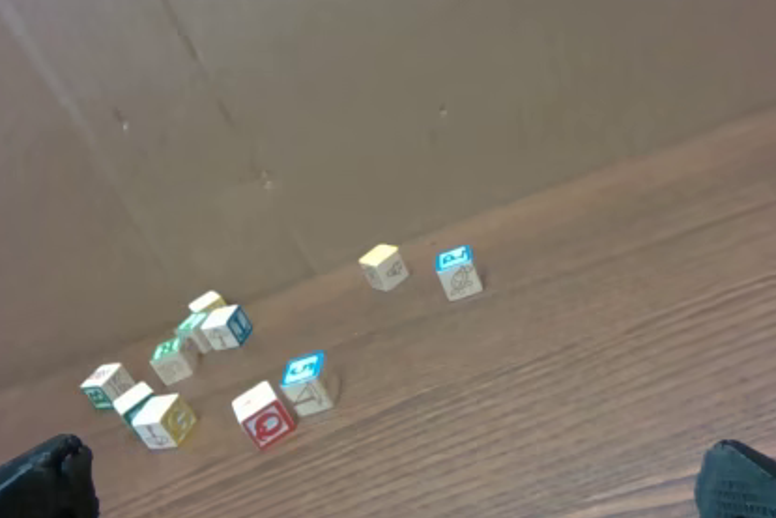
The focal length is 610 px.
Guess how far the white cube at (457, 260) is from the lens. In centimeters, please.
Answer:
It's 48.5cm away.
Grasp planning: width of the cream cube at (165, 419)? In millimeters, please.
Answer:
Around 42mm across.
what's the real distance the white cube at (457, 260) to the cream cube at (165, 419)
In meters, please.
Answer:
Around 0.257m, point to point.
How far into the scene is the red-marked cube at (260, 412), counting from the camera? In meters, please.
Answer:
0.417m.
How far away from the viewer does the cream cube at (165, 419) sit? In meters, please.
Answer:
The depth is 0.464m.
